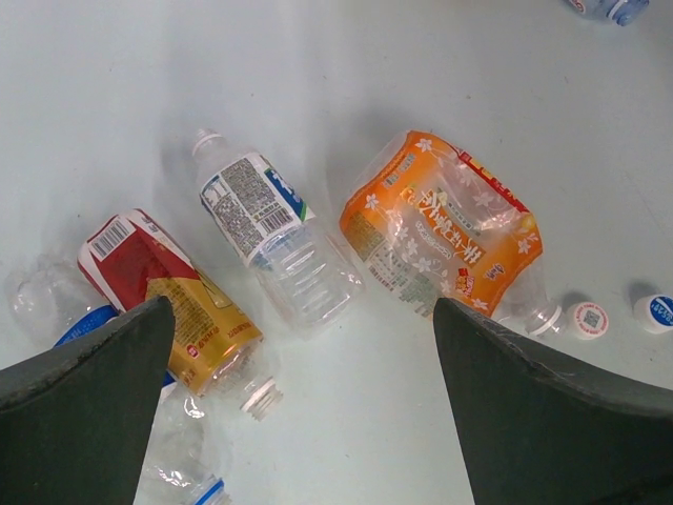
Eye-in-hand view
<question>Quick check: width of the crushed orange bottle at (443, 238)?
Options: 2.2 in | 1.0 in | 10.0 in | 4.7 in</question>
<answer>4.7 in</answer>
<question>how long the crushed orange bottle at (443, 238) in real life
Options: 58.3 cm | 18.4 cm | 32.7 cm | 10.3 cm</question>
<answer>18.4 cm</answer>
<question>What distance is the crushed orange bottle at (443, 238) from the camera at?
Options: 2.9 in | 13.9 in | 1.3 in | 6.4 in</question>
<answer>13.9 in</answer>
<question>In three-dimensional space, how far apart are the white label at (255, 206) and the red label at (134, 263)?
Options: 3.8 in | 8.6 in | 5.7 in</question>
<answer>3.8 in</answer>
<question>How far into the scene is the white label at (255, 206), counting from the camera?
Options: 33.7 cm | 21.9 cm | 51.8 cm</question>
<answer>33.7 cm</answer>
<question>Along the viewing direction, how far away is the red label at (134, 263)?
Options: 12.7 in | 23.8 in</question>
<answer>12.7 in</answer>
